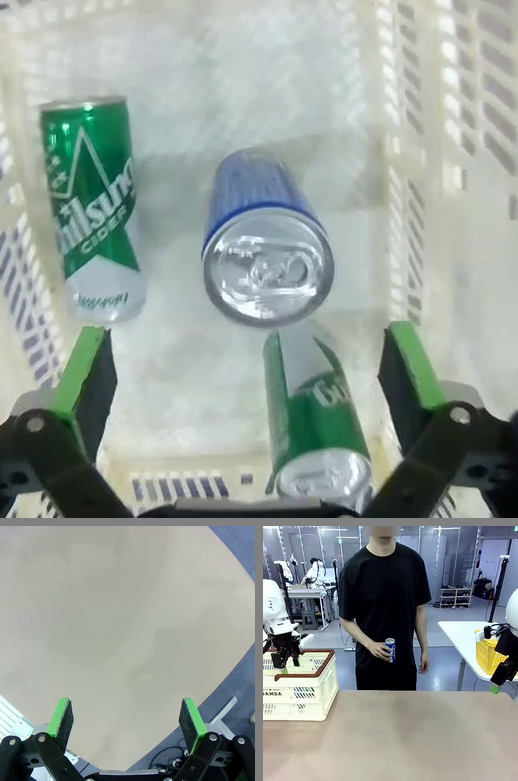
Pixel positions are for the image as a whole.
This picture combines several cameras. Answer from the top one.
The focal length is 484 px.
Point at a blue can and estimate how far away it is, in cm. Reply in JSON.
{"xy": [265, 234], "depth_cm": 18.0}
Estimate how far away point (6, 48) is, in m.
0.275
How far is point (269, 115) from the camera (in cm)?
29.1
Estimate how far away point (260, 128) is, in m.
0.293
